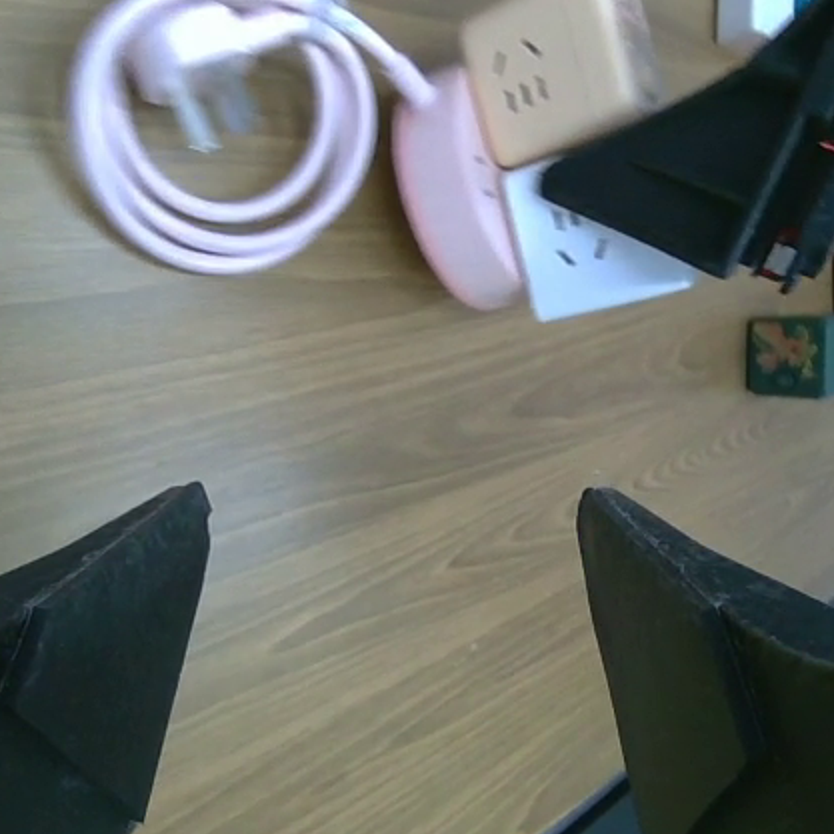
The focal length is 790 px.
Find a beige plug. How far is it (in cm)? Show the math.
Pixel: (563, 65)
Edges: (474, 96), (646, 26)
Apparent size = √((646 - 474)² + (96 - 26)²) = 186 px
Actual size ≈ 6.8 cm
Distance = focal length · actual size / apparent size = 790 · 6.8 / 186 = 28.9 cm
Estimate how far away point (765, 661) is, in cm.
7.1
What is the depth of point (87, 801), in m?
0.097
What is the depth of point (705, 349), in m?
0.522
